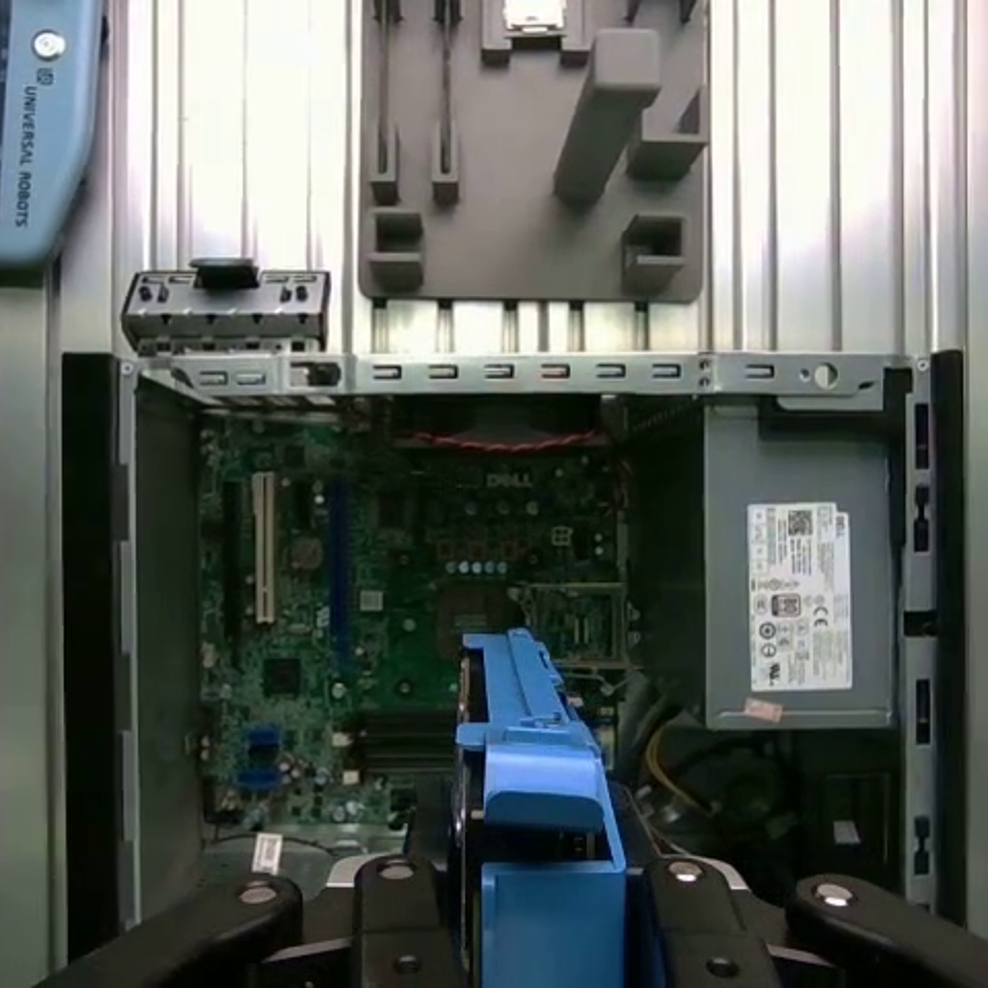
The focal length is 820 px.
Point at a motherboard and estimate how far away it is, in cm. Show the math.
Location: (359, 546)
Endpoints: (203, 622), (627, 625)
Size in the image = √((627 − 203)² + (625 − 622)²) = 424 px
Real size ≈ 24.2 cm
Distance = focal length × real size ÷ size in the image = 820 × 24.2 ÷ 424 = 46.8 cm
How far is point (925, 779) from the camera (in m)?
0.33
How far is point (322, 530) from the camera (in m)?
0.47
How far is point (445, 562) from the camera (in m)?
0.47
